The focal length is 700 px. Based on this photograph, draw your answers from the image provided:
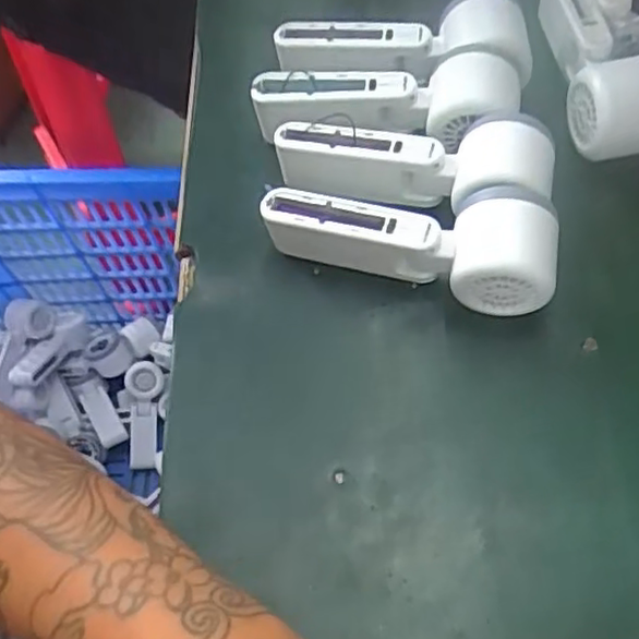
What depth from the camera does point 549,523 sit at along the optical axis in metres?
0.348

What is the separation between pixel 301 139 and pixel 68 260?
72.8cm

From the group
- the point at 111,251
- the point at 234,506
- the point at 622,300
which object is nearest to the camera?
the point at 234,506

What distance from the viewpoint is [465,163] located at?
410 mm

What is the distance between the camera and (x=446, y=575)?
0.336 metres

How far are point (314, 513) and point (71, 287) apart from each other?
86.7 cm

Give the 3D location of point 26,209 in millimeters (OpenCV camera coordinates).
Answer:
(-376, -140, 970)

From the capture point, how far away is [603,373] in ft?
1.249

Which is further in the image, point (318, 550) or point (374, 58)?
point (374, 58)

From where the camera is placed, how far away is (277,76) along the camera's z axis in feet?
1.508

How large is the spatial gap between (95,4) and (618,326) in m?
0.624

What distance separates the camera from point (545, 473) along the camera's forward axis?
0.361m

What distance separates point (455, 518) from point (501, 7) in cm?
31.5

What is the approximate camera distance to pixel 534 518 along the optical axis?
13.78 inches

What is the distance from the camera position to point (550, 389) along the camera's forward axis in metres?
0.382

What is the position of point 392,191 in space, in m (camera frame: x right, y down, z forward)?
(0.045, -0.077, 0.430)

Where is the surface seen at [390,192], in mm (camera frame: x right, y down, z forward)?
(44, -77, 431)

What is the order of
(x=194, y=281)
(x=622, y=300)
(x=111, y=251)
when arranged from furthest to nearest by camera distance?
(x=111, y=251) → (x=194, y=281) → (x=622, y=300)

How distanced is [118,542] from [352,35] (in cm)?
34.9

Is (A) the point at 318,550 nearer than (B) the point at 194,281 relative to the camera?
Yes

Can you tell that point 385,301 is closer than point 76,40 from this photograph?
Yes

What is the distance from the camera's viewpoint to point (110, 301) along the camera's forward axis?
1.173 m

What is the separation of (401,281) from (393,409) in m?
0.081
